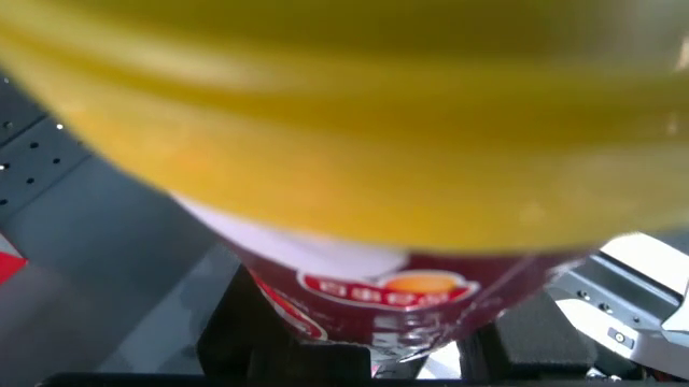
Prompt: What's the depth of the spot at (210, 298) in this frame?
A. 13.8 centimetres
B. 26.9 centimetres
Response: B

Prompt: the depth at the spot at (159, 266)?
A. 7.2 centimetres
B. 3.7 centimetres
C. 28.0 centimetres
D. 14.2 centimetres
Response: C

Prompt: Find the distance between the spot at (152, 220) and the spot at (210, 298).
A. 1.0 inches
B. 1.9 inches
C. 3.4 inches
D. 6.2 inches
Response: C

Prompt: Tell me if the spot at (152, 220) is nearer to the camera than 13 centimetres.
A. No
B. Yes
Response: A

